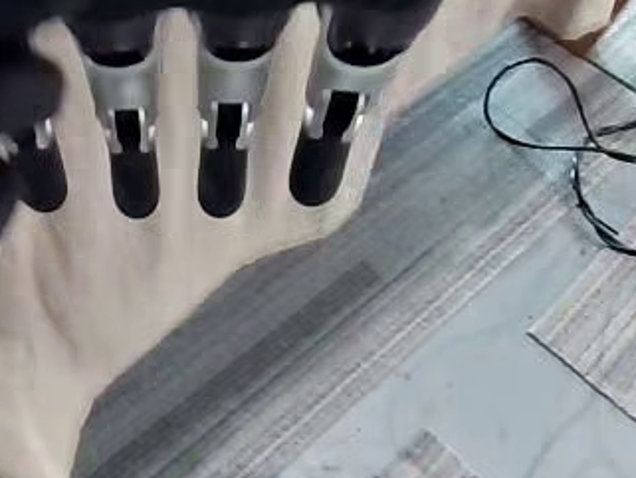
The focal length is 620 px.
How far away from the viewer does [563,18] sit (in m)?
0.54

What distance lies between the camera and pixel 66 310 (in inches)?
11.26

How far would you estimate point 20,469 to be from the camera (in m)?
0.27

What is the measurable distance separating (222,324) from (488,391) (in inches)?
12.09

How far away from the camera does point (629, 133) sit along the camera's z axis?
1024 millimetres

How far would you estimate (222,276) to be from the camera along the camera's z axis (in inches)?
16.76

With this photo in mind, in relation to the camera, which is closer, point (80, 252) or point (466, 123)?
point (80, 252)

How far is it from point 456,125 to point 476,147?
4.3 centimetres

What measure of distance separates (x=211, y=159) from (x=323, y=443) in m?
0.52

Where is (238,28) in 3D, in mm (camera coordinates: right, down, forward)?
(-17, -43, 134)

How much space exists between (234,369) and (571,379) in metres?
0.39

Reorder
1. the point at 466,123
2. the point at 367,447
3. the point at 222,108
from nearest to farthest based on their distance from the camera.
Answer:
the point at 222,108 < the point at 367,447 < the point at 466,123

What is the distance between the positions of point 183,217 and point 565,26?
36.3cm

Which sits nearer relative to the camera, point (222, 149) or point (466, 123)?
point (222, 149)

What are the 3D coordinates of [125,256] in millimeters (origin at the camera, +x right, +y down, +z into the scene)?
(-97, 8, 304)

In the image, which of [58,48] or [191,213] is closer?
[58,48]

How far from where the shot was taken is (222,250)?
15.80 inches

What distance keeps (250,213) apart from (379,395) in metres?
0.36

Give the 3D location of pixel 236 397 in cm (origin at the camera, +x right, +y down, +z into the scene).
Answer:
(-8.5, 16.9, 64.2)

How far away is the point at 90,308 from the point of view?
0.30m

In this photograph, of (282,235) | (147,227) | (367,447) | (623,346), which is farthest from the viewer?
(623,346)

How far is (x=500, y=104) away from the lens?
1.00 m

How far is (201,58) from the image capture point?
0.494 feet
